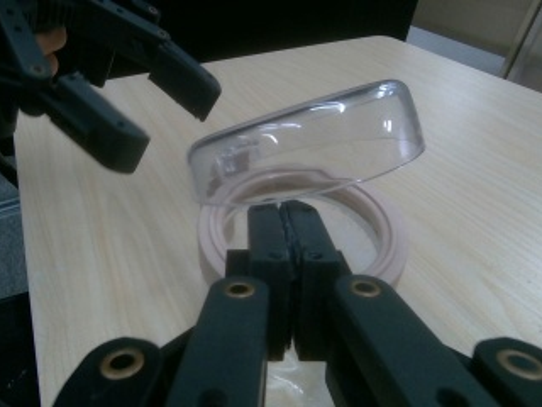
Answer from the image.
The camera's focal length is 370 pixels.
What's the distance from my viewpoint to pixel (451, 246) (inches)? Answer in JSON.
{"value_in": 10.7}
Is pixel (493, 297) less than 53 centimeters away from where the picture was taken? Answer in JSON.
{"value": true}
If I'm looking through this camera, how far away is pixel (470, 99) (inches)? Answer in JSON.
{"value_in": 18.5}
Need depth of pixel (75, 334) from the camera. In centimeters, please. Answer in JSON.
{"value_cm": 20.0}
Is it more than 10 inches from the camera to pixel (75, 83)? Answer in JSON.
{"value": false}
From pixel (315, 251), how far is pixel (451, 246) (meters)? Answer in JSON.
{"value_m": 0.224}
